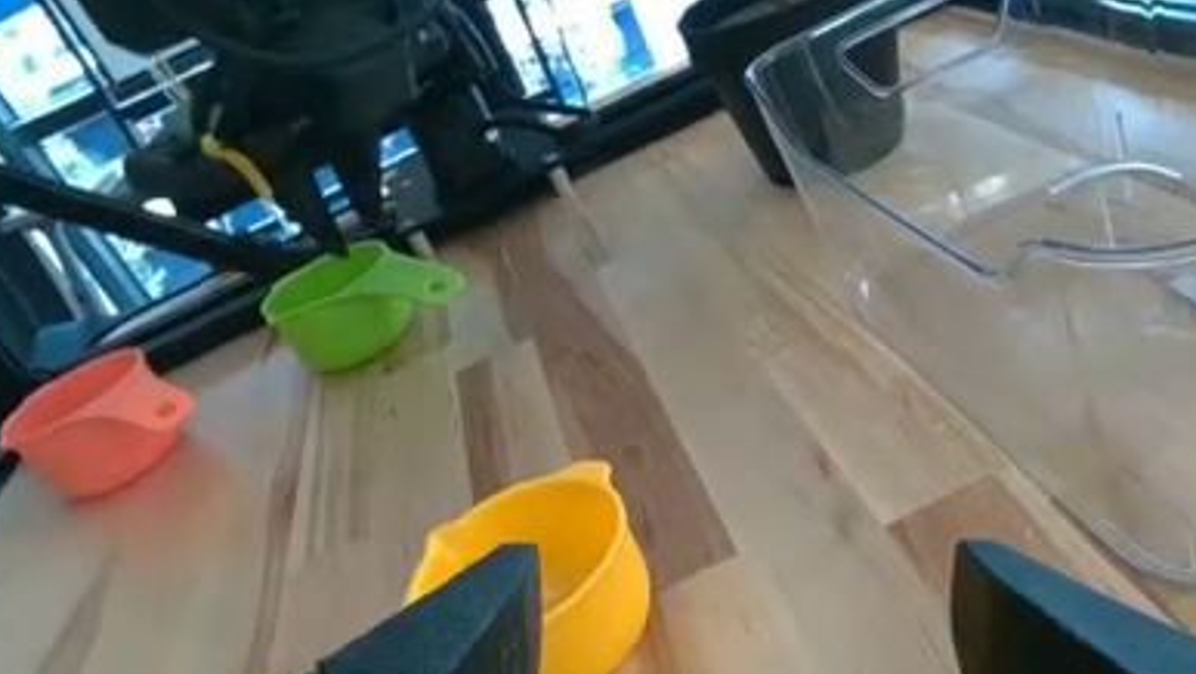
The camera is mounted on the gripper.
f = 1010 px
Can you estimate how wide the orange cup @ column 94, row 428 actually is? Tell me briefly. 3.2 in
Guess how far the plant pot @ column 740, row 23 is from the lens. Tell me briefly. Depth: 19.6 in.
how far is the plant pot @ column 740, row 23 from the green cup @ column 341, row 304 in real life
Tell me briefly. 10.2 in
